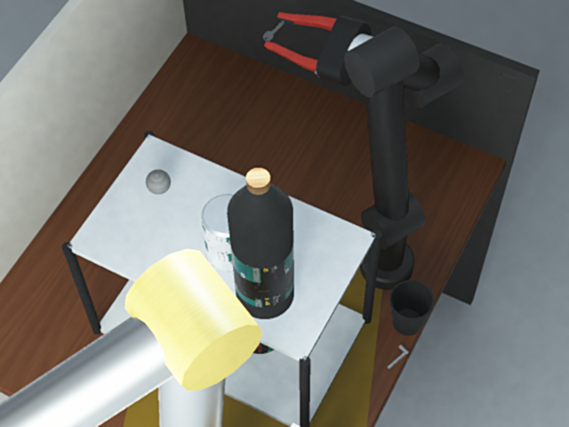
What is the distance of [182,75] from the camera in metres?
2.239

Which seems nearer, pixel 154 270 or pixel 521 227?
pixel 154 270

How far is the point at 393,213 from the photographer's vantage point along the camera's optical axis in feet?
5.898

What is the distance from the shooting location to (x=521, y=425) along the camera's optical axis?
8.085ft

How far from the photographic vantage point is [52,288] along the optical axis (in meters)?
1.980

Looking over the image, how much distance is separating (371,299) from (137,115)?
651 millimetres

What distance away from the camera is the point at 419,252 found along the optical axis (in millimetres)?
2010

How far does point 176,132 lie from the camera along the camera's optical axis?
2.162 meters

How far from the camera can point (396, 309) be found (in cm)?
192.5

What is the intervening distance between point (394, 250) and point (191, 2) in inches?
27.55

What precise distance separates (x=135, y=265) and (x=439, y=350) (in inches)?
43.54

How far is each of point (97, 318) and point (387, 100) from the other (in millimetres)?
656

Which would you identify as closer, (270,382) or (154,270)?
(154,270)

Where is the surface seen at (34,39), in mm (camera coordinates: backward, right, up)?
(-3092, -710, 493)

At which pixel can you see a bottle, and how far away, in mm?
(262, 246), 1431 mm

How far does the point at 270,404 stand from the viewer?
184.4cm

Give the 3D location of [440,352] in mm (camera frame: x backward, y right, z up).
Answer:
(-2562, 367, -327)

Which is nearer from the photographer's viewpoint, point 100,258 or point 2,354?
point 100,258
